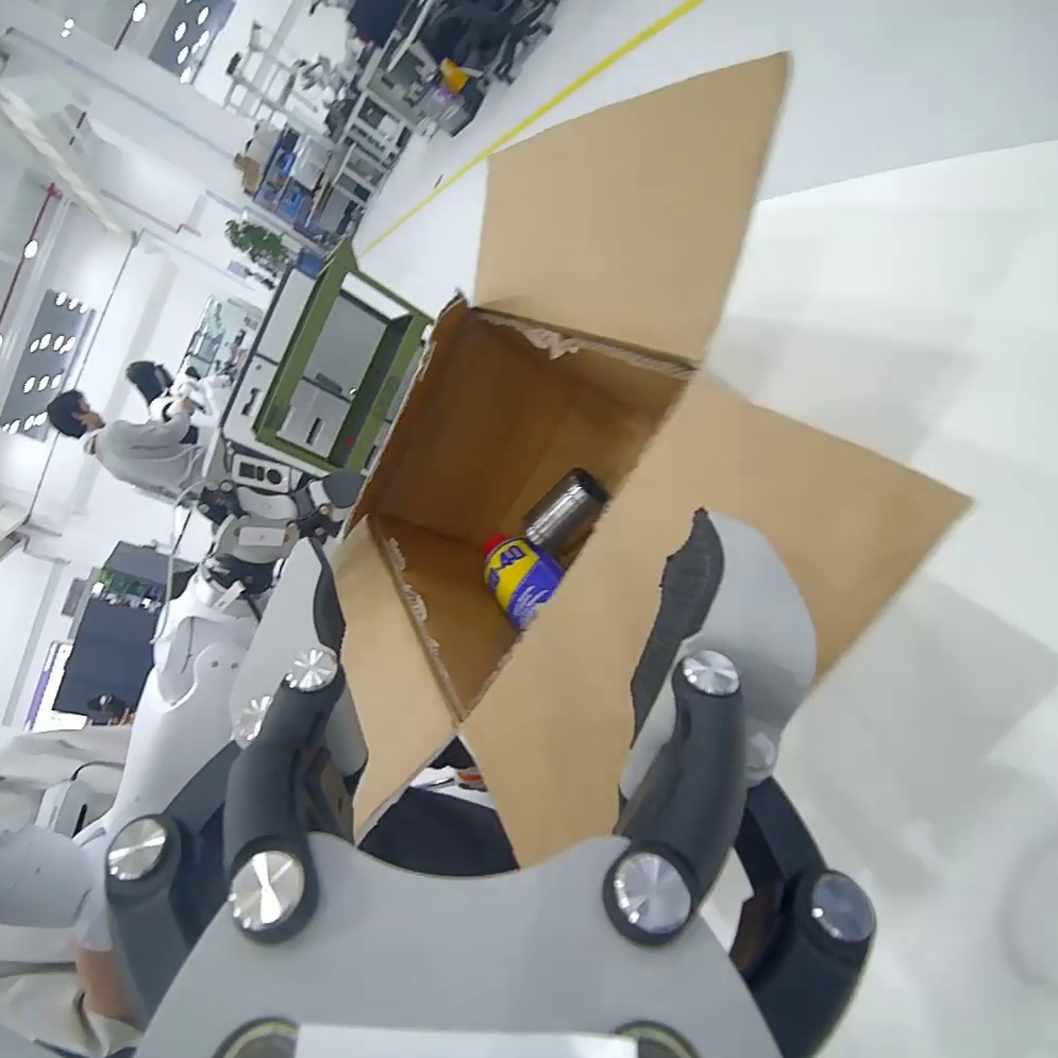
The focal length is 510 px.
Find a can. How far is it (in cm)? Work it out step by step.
Location: (522, 574)
Opposite edges: (496, 600), (536, 548)
Size in pixels = sqrt((536 - 496)^2 + (600 - 548)^2) = 66 px
Actual size ≈ 5.7 cm
Depth = focal length * actual size / size in pixels = 510 * 5.7 / 66 = 44.0 cm
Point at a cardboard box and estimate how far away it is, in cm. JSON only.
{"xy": [616, 220], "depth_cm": 27.2}
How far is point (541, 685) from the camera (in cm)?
25.7
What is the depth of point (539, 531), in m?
0.46
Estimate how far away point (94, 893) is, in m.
0.49
